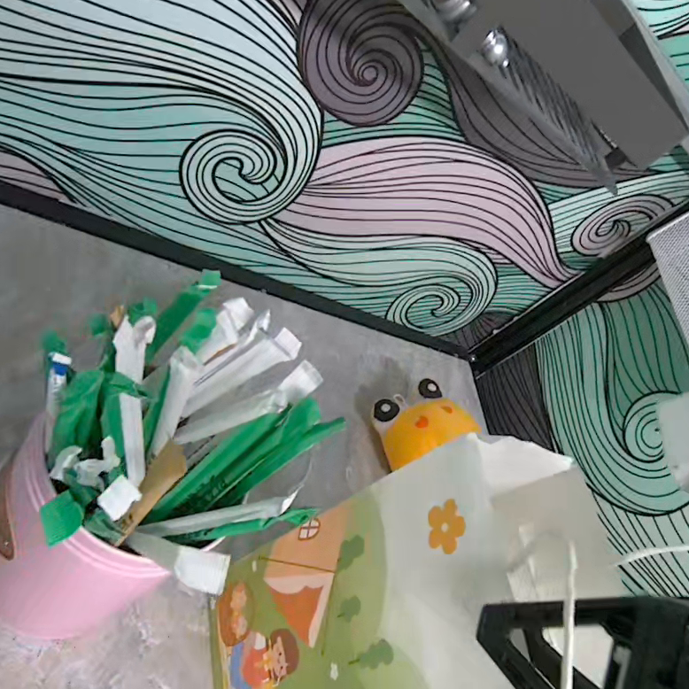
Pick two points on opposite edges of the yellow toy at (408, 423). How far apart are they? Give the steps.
True size ≈ 9.0 cm
Edges: (380, 436), (457, 403)
Size in the image = √((457 - 380)² + (436 - 403)²) = 84 px
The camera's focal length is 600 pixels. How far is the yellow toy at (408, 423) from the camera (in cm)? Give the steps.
Depth = focal length × true size / size in the image = 600 × 9.0 / 84 = 64.3 cm
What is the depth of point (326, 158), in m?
0.569
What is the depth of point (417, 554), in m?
0.299
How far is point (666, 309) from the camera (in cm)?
76.2
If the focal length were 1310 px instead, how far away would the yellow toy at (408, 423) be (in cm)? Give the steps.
Depth = focal length × true size / size in the image = 1310 × 9.0 / 84 = 140.4 cm
